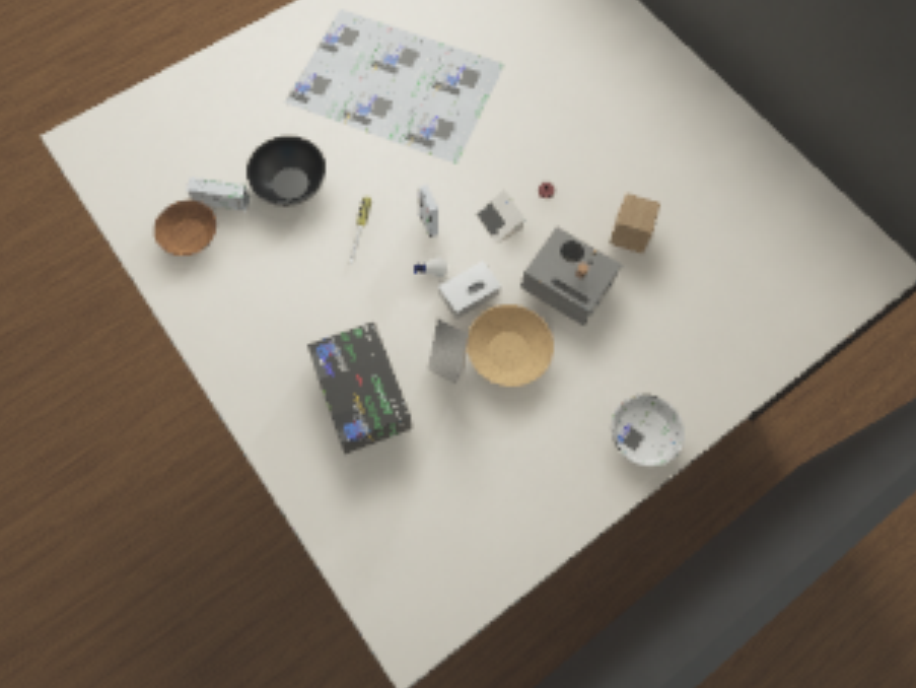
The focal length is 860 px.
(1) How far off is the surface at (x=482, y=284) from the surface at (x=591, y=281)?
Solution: About 15 centimeters
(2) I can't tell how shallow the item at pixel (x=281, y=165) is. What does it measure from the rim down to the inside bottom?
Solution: About 4 centimeters
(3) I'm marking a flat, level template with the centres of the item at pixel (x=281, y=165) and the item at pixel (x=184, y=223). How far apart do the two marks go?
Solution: About 17 centimeters
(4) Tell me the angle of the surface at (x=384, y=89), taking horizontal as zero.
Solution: About 0 deg
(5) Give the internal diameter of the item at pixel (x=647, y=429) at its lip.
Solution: About 9 centimeters
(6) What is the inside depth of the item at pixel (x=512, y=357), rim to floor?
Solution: About 3 centimeters
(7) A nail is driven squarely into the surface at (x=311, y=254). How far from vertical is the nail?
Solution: About 0 deg
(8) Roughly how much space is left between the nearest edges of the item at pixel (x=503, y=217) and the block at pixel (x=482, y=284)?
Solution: About 5 centimeters
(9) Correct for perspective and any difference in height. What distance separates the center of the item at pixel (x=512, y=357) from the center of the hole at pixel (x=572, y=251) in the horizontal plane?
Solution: About 16 centimeters
